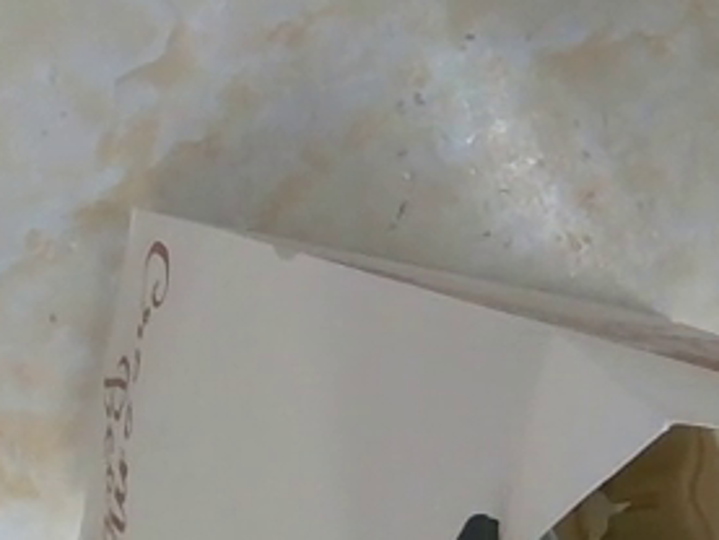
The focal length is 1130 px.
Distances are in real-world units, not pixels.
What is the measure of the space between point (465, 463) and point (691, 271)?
12.15 inches

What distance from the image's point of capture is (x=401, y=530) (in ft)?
0.534

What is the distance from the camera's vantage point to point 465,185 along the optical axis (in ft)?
1.338

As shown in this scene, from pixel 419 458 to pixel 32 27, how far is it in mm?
253

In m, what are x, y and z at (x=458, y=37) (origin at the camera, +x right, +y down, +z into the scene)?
(0.036, -0.080, 0.399)

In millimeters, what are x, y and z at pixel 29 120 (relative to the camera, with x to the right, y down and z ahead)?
(-101, -45, 372)

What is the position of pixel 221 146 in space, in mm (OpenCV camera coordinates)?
(-44, -40, 386)

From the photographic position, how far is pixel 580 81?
0.412 metres

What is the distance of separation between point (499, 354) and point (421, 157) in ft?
0.844

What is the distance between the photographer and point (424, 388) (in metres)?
0.167

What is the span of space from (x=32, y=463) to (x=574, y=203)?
0.212m

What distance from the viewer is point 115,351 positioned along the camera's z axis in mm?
363

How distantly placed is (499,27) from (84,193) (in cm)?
15.2

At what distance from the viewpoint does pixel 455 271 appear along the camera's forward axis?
0.412m

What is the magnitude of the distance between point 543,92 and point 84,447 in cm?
20.3

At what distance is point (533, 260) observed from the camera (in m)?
0.418

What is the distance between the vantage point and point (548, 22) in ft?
1.333

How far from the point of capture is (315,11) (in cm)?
38.7
